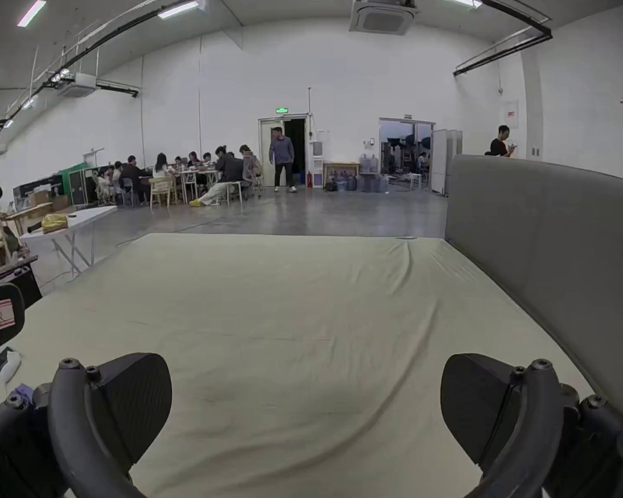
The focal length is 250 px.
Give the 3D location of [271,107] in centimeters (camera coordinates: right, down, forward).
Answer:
(-113.1, -404.3, 620.8)

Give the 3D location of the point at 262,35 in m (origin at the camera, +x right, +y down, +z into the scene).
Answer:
(-1.408, -6.265, 5.302)

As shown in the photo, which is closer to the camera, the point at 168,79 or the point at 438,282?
the point at 438,282

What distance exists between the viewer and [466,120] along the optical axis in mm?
5791

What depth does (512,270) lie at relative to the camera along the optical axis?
0.735m

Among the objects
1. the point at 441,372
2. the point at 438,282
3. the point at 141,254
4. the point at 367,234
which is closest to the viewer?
the point at 441,372

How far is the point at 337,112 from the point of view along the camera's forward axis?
243.00 inches

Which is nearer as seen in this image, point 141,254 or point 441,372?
point 441,372

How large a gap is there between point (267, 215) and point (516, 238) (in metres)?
3.799

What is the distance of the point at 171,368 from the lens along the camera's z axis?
1.645 feet

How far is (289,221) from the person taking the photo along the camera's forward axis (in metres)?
3.740

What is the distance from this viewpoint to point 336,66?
5641 mm

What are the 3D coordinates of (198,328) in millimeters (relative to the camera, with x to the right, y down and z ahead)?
(-332, 238, 655)

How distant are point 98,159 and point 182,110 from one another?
4547mm

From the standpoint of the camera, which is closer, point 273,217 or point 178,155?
point 273,217

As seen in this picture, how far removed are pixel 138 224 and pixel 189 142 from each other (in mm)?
4219

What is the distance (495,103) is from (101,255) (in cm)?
1007.5

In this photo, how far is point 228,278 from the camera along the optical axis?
94.7cm

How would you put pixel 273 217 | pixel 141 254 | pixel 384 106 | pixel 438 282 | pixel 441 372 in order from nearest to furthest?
pixel 441 372, pixel 438 282, pixel 141 254, pixel 273 217, pixel 384 106

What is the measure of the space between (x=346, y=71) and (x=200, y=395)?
24.744 feet

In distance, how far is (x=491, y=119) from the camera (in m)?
5.604

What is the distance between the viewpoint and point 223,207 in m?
4.709

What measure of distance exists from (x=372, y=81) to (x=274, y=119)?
9.902 feet
